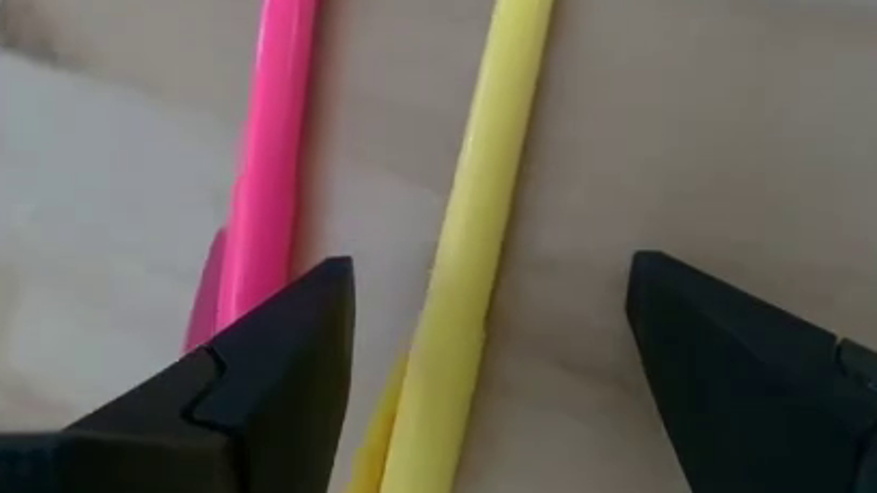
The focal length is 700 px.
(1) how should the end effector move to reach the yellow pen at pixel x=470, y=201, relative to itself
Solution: left: 0.3 centimeters / up: 1.1 centimeters / forward: 0.4 centimeters
